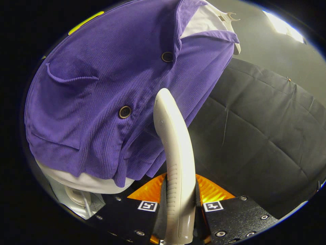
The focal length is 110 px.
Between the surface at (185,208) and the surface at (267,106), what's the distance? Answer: Approx. 631 mm
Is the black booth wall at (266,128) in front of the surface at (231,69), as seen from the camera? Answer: Yes
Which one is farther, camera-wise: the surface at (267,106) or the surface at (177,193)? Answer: The surface at (267,106)
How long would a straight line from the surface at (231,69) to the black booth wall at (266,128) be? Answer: Approx. 521 mm
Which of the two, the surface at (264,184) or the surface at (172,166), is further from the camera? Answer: The surface at (264,184)
